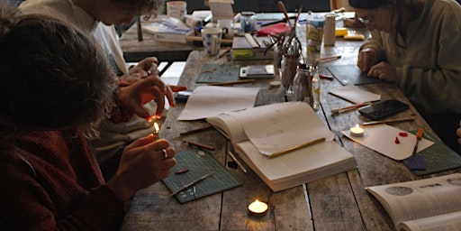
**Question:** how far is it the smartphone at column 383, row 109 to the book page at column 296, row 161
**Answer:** 1.4 feet

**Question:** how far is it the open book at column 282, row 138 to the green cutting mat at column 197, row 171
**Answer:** 0.8 feet

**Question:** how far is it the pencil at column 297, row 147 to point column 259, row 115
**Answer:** 0.6 feet

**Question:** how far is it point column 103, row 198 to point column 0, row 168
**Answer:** 0.8 feet

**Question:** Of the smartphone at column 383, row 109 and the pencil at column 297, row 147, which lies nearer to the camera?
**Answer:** the pencil

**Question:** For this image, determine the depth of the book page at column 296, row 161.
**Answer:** 5.2 feet

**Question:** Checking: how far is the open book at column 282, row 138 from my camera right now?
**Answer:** 5.5 feet

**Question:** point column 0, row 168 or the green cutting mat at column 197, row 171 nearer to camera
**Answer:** point column 0, row 168

